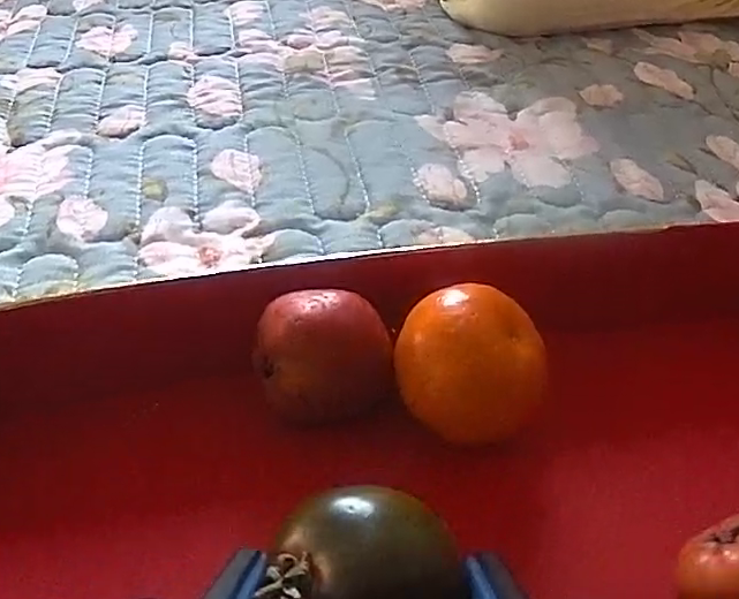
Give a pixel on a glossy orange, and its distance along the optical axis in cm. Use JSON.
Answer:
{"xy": [469, 363], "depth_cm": 19.6}

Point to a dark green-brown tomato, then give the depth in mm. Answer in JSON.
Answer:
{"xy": [369, 582], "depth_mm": 130}

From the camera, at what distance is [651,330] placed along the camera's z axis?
24.3 centimetres

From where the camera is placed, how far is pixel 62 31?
0.39m

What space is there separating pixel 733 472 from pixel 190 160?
8.31 inches

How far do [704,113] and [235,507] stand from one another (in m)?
0.27

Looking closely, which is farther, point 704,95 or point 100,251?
point 704,95

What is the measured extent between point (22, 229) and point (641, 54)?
0.948ft

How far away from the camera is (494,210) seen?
0.953 feet

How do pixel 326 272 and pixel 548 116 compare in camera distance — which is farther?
pixel 548 116

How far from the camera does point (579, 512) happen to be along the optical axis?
19.6 cm

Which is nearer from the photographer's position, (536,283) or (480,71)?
(536,283)

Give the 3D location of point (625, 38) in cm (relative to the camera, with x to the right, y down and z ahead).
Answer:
(12.8, -13.3, 40.9)

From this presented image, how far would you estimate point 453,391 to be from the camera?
19.5 centimetres

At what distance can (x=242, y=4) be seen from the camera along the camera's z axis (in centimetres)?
41.7

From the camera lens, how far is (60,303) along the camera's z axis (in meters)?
0.20

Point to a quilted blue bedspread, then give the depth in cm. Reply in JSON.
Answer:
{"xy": [92, 110], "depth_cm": 33.2}

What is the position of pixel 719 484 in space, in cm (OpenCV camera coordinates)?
(8.9, 4.6, 20.3)

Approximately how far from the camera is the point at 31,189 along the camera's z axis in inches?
11.48

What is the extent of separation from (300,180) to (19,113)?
12.8 centimetres
